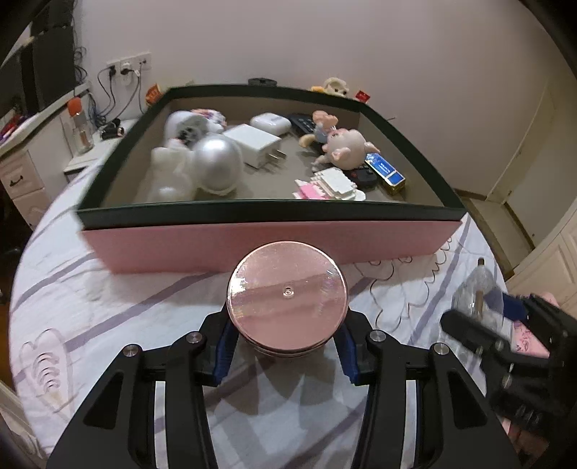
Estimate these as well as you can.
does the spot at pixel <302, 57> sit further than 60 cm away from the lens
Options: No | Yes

Yes

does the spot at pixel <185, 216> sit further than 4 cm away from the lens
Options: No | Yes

Yes

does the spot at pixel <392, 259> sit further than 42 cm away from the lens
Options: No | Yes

No

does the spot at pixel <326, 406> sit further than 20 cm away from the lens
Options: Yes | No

No

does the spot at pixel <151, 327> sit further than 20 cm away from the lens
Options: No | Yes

No

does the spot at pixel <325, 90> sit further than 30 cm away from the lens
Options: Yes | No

Yes

